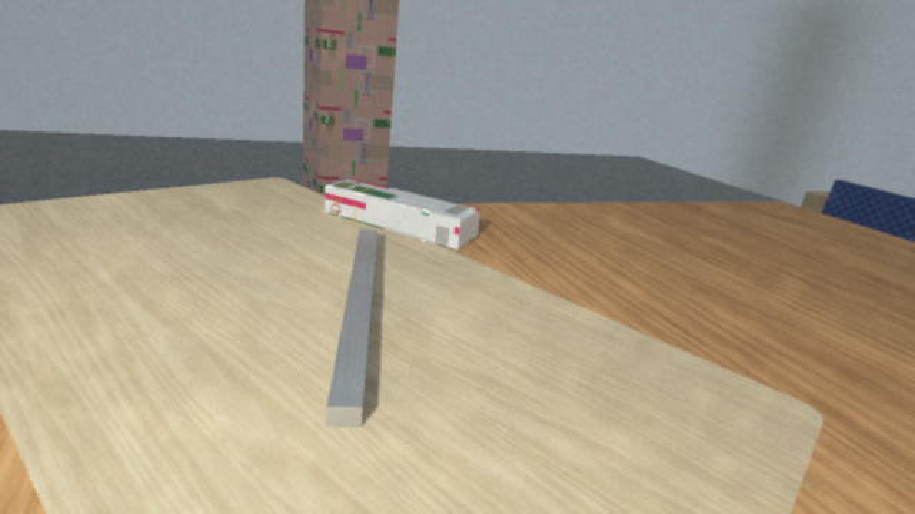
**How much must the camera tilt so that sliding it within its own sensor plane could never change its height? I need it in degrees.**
69 degrees.

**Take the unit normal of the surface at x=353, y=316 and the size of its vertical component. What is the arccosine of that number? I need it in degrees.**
0 degrees.

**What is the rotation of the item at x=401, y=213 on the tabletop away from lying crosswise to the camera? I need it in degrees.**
26 degrees.

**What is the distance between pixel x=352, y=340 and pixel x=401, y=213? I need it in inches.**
6 inches.

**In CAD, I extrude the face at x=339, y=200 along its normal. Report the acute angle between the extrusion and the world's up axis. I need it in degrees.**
90 degrees.

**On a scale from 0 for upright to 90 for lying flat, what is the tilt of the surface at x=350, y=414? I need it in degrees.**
1 degree.

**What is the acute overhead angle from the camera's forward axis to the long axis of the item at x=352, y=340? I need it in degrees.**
9 degrees.

